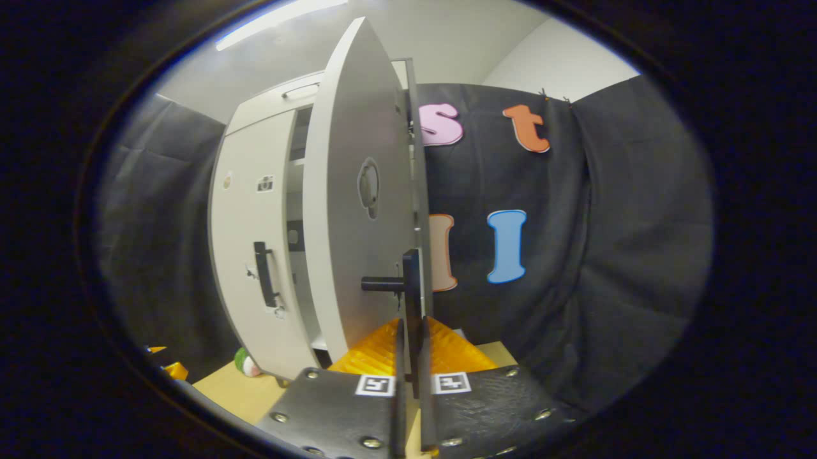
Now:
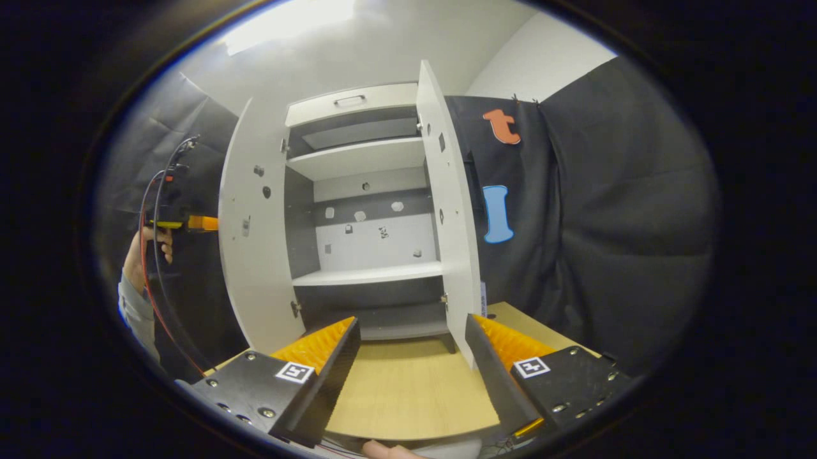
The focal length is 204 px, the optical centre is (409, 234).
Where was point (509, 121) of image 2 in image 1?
[537, 122]
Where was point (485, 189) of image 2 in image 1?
[496, 214]
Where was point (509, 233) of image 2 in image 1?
[520, 271]
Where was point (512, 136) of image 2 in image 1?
[539, 141]
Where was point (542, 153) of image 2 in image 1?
[574, 168]
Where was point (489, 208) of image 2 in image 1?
[499, 239]
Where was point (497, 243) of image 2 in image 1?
[502, 283]
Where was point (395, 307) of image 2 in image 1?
hidden
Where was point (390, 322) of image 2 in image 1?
hidden
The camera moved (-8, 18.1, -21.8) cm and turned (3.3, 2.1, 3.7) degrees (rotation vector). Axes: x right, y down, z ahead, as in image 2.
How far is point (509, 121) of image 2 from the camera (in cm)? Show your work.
Same point in image 1: (537, 122)
Lens distortion: too large to triangulate
Depth ≈ 90.5 cm
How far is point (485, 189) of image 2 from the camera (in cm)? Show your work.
Same point in image 1: (496, 214)
Lens distortion: too large to triangulate
Depth ≈ 92.5 cm
